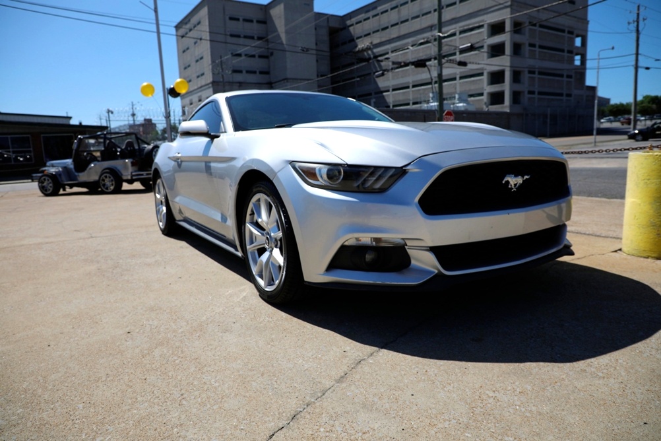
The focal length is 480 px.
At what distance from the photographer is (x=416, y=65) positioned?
2603 cm

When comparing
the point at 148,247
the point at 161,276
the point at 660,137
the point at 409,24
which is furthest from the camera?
the point at 409,24

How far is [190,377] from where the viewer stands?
87.4 inches

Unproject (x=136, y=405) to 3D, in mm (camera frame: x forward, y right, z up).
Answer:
(1994, -814, -775)

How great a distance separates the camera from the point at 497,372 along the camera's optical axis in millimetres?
2146

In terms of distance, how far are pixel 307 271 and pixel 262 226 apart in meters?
0.59

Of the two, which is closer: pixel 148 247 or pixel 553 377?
pixel 553 377

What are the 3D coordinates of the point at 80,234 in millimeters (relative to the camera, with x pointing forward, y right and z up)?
(6012, -3161, -179)

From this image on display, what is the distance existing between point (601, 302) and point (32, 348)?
3.32 m

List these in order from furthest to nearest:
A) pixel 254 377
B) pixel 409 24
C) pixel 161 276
pixel 409 24
pixel 161 276
pixel 254 377

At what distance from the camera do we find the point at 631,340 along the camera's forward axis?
2.40 metres

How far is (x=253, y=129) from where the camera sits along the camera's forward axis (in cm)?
359

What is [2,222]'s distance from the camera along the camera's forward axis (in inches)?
299

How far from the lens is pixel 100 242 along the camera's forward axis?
213 inches

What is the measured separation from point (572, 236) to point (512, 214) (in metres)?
2.64

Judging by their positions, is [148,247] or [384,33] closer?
[148,247]

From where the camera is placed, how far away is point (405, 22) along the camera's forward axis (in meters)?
70.7

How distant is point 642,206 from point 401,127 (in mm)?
2289

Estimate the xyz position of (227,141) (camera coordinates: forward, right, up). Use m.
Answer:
(3.58, -0.78, 0.59)

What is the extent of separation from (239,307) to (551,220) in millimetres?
2019

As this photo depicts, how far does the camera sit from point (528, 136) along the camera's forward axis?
3250 millimetres

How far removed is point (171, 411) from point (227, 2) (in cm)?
8090

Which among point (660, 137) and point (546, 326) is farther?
point (660, 137)
